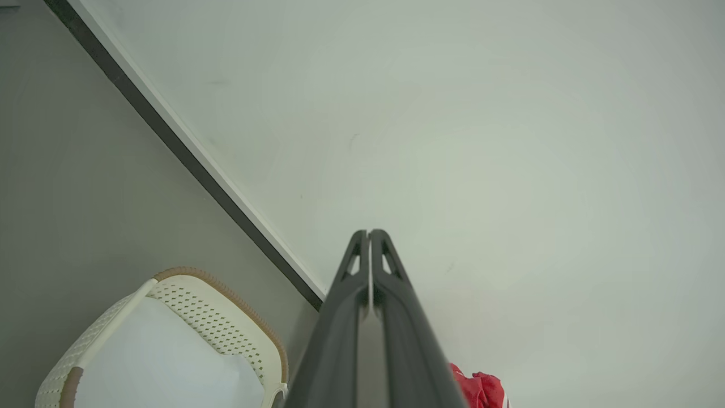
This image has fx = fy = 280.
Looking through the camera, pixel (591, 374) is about 97.2 cm away.
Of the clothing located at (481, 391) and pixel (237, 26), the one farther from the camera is the clothing located at (481, 391).
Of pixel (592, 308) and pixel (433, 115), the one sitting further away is pixel (592, 308).
